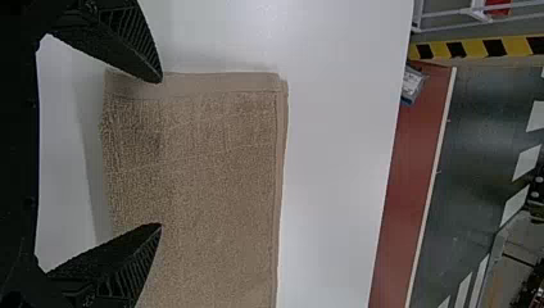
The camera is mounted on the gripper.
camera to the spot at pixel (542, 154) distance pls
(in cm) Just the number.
621.3

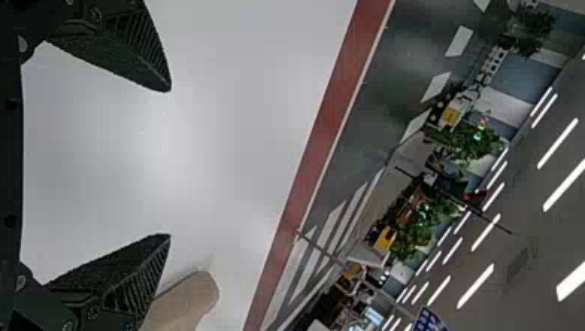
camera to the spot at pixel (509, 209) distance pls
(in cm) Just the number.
691.3

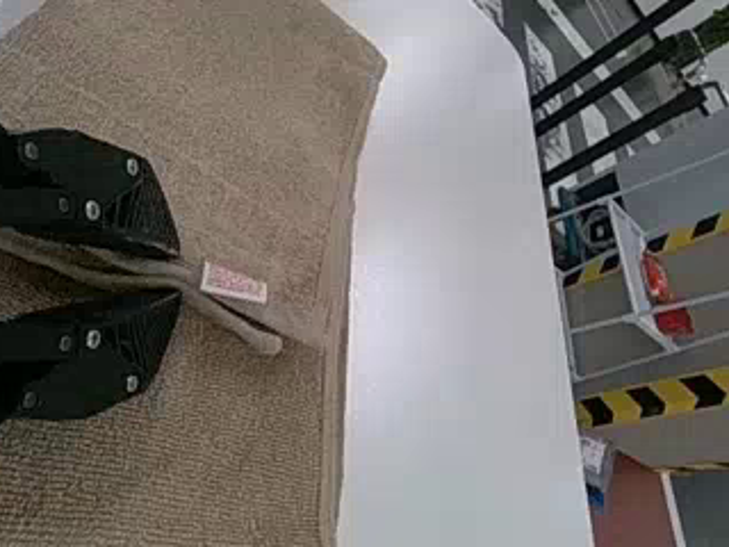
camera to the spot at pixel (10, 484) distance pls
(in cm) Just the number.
14.7

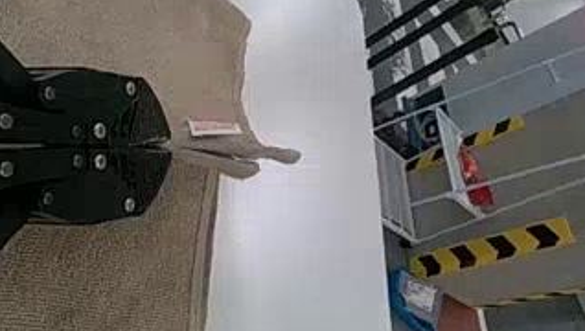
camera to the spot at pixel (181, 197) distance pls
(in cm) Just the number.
28.7

